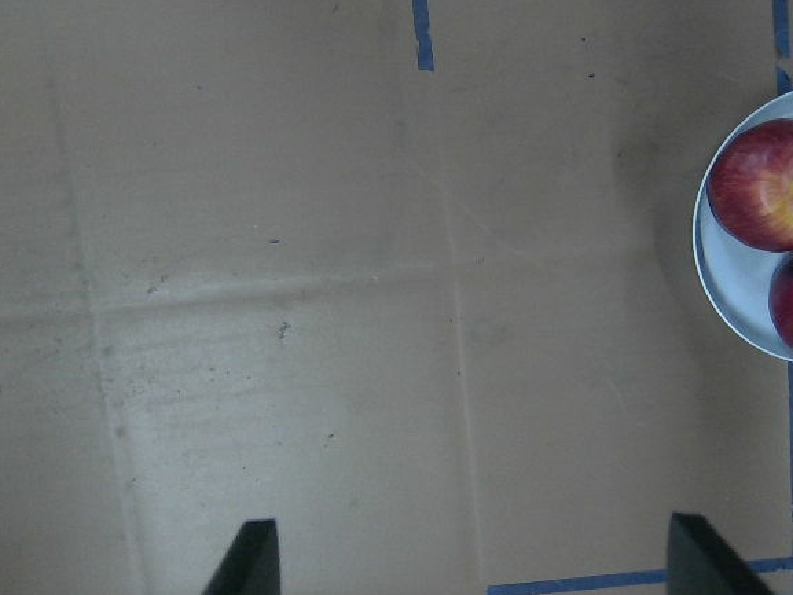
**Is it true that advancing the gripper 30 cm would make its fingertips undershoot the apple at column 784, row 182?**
No.

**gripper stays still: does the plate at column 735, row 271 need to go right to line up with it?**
No.

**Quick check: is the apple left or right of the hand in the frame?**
Right.

